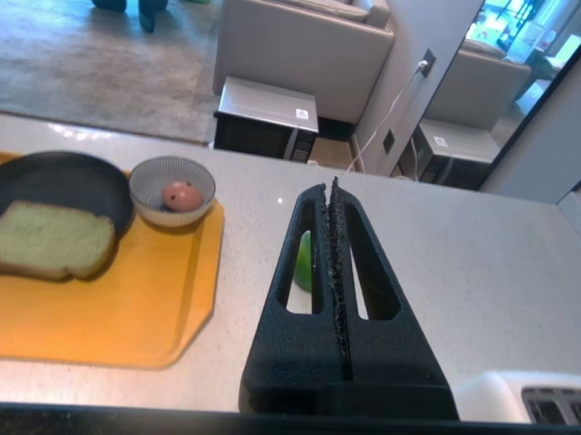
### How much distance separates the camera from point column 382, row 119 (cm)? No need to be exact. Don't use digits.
one hundred ninety-nine centimetres

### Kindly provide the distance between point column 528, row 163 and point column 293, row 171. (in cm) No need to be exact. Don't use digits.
sixty-eight centimetres

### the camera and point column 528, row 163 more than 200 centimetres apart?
nope

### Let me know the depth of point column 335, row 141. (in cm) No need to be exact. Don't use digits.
two hundred forty-three centimetres

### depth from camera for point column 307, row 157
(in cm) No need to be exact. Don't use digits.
two hundred centimetres

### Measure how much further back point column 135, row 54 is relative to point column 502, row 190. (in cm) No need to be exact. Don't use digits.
one hundred thirty-five centimetres

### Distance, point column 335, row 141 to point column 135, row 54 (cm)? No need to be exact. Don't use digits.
one hundred thirty-seven centimetres

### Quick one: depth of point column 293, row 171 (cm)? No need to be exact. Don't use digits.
seventy-two centimetres

